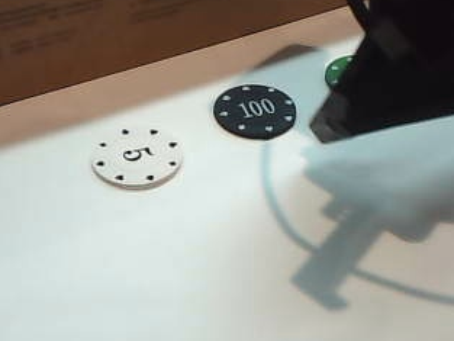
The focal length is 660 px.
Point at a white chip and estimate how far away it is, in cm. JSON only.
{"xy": [141, 157], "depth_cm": 27.7}
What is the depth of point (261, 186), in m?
0.271
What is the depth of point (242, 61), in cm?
33.7
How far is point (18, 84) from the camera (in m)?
0.301
